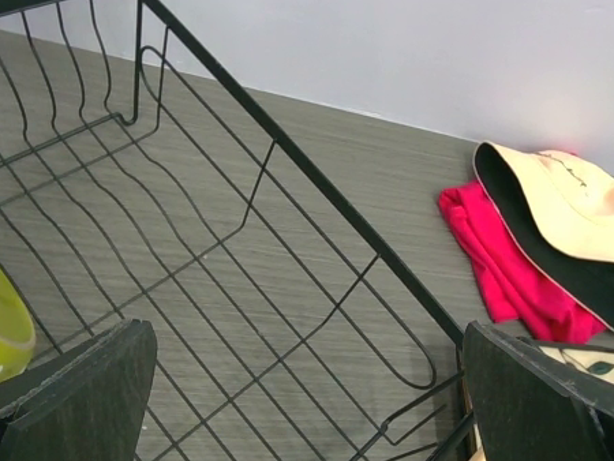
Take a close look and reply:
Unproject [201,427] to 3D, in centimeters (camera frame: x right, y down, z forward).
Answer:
(-8.4, 15.7, 41.8)

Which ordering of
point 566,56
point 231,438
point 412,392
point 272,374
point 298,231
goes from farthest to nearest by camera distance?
point 566,56
point 298,231
point 412,392
point 272,374
point 231,438

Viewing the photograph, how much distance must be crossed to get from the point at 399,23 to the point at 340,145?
0.472 feet

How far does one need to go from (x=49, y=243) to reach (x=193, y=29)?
0.852ft

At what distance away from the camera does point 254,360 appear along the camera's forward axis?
464mm

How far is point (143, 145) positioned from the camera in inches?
21.26

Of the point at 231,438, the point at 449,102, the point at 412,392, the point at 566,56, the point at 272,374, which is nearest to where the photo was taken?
the point at 231,438

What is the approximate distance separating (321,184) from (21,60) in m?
0.359

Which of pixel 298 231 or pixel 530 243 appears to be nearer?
pixel 298 231

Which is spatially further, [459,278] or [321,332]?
[459,278]

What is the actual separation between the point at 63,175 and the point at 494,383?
0.461 metres

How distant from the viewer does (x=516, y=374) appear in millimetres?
108

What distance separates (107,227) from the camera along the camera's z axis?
481mm

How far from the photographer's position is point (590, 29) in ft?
1.855

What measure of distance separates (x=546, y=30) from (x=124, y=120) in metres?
0.444

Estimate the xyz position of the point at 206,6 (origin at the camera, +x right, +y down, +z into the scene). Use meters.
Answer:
(-0.097, -0.218, 0.538)

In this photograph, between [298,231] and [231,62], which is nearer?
[298,231]

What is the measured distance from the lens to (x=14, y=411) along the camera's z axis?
8.3cm

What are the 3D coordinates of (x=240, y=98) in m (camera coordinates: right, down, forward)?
(-0.049, -0.097, 0.405)

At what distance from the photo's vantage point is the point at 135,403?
0.432 feet

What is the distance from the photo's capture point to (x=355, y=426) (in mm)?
464

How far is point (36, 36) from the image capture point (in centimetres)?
55.8

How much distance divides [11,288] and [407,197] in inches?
16.21
